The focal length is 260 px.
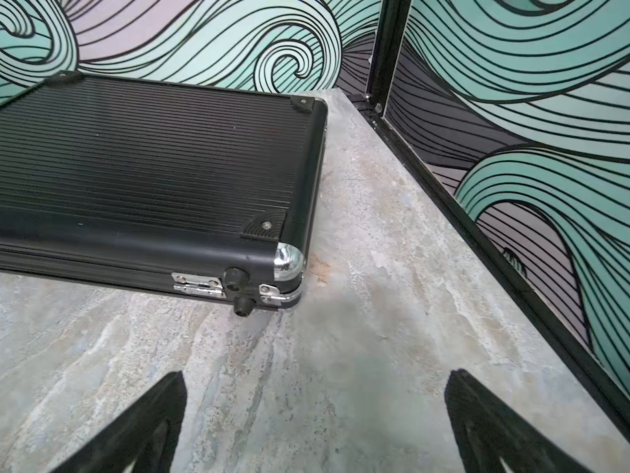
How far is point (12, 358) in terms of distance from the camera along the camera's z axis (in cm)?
16.6

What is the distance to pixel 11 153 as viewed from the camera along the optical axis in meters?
0.195

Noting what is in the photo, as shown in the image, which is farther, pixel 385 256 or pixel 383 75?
pixel 383 75

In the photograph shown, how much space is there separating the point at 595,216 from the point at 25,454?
15.68 inches

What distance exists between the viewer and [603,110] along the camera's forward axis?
0.195 m

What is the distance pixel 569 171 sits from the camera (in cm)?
22.1

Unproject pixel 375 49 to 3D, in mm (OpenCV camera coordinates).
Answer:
(96, -281, 425)

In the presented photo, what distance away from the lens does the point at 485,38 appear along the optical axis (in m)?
0.266

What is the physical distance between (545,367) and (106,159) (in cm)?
35.5

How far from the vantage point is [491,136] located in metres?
0.278

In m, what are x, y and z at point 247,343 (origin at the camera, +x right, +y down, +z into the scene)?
(-0.046, 0.069, 0.184)

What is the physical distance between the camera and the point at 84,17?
12.45 inches

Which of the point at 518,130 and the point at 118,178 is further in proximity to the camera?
the point at 518,130

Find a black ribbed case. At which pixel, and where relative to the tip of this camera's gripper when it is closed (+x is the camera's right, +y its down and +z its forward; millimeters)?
[110, 172], offset (-150, -93, 96)

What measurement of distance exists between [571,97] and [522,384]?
0.208 m

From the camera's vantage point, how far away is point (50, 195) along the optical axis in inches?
6.82

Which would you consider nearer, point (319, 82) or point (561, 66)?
point (561, 66)

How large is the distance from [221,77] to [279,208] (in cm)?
33.1
